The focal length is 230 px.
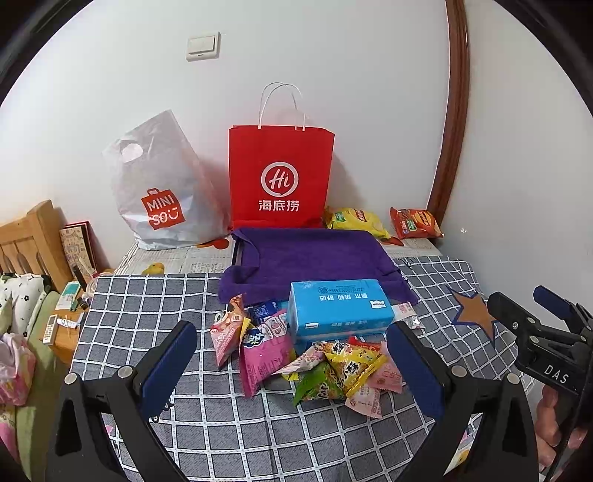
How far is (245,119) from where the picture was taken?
51.1cm

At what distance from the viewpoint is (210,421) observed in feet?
0.713

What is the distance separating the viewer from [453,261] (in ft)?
1.828

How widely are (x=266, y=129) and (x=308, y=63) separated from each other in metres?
0.263

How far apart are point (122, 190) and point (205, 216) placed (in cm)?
21.4

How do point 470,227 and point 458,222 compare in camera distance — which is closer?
point 470,227

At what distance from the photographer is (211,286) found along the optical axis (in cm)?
40.9

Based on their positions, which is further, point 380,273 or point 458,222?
point 458,222

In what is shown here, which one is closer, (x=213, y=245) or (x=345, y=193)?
(x=213, y=245)

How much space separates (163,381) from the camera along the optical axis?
0.069 m

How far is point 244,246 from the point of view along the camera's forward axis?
1.691 ft

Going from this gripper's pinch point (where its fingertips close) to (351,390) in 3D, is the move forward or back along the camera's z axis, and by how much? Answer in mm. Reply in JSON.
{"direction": "forward", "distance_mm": 118}

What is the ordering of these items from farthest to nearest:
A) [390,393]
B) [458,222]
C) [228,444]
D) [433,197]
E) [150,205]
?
1. [433,197]
2. [458,222]
3. [150,205]
4. [390,393]
5. [228,444]

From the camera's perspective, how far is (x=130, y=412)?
0.142ft

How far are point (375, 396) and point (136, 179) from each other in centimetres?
57.0

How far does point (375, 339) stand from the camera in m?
0.345

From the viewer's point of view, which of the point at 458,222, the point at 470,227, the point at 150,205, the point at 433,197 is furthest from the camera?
the point at 433,197

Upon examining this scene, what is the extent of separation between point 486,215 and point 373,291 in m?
0.526

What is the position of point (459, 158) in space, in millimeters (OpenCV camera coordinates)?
(584, -344, 580)

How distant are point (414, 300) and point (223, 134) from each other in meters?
0.610

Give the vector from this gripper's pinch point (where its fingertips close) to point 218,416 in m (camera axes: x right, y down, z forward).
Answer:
(-0.092, 0.164, 0.094)

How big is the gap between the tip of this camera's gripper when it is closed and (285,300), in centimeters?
27.1

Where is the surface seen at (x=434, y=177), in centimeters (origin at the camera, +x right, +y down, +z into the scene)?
(52.5, -29.5, 68.6)

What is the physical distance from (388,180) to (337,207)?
0.208 meters

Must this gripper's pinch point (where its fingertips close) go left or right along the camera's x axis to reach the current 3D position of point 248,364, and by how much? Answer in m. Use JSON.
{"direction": "left", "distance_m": 0.052}

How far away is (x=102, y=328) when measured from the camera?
0.937ft

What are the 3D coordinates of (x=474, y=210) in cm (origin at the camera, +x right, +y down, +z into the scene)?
(59.3, -15.3, 55.7)
